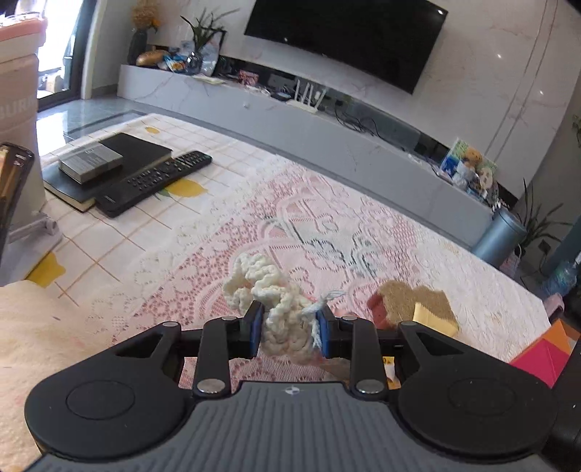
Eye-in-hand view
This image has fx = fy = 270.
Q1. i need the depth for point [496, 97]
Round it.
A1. Around 1.26 metres

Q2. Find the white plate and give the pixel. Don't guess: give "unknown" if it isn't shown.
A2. unknown

